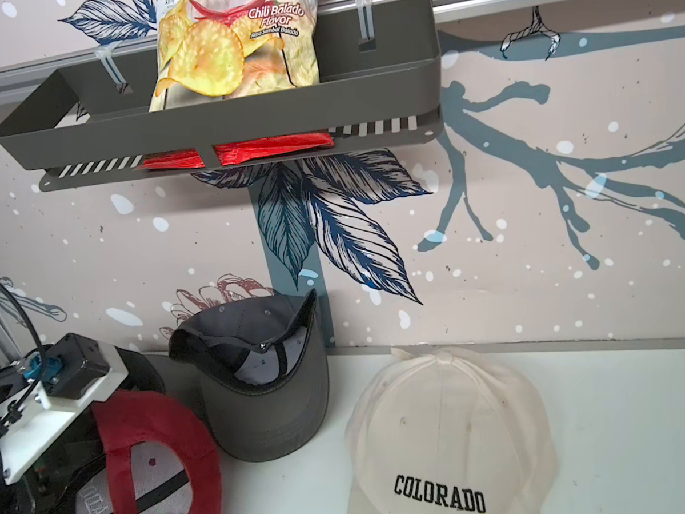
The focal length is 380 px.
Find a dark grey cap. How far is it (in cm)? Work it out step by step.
Location: (251, 343)
Endpoints: (239, 300), (264, 460)
Size in pixels = sqrt((264 - 239)^2 + (460 - 300)^2) = 162 px
True size ≈ 20.7 cm
Depth = focal length * true size / size in pixels = 380 * 20.7 / 162 = 48.6 cm
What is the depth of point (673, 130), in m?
0.435
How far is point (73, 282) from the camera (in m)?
0.656
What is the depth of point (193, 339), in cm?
53.4
